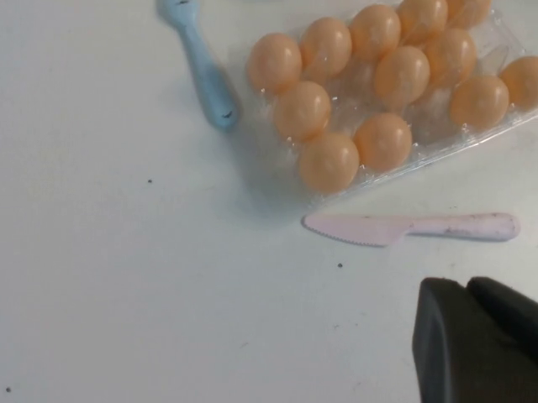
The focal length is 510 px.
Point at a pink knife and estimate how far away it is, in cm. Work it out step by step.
Pixel: (403, 226)
Edges: (310, 230), (519, 229)
Span in pixels = √((519 − 310)² + (230 − 229)²) = 209 px
Actual span ≈ 16.6 cm
Distance = focal length × actual span / span in pixels = 510 × 16.6 / 209 = 40.5 cm
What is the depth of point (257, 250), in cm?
39.7
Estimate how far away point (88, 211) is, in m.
0.400
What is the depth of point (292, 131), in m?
0.384
